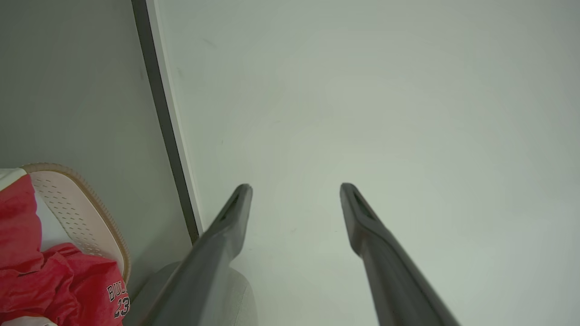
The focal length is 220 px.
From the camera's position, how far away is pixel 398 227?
784 mm

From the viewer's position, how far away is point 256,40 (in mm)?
550

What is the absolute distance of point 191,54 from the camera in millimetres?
581

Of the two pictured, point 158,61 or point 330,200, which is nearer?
point 158,61

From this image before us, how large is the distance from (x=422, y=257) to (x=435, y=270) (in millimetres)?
101

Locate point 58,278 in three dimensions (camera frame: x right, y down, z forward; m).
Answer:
(-0.368, 0.167, 0.327)

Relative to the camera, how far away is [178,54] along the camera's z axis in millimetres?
585

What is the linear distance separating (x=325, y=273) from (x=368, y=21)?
2.975 ft

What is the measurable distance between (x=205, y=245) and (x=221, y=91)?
0.629 meters

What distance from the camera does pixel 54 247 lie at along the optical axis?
34.0 cm

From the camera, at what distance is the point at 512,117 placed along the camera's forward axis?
56.4 centimetres

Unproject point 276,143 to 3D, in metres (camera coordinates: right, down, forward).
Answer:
(-0.042, -0.093, 0.682)

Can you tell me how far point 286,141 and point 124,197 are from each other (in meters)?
0.473

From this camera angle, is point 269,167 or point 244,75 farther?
point 269,167

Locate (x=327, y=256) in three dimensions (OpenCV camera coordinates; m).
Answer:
(0.155, 0.340, 0.896)

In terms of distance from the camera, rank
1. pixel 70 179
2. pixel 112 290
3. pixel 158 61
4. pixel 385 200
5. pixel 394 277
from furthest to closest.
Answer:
pixel 385 200, pixel 158 61, pixel 112 290, pixel 70 179, pixel 394 277

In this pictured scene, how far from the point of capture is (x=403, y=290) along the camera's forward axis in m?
0.058

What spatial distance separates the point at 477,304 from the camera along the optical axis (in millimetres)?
943

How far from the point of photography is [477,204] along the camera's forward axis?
70.4 cm

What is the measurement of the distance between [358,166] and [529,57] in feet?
1.616

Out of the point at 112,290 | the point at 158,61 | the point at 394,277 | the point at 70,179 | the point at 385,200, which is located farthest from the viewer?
the point at 385,200

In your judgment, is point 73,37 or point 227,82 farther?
point 227,82

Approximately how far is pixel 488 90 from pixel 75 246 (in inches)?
39.09
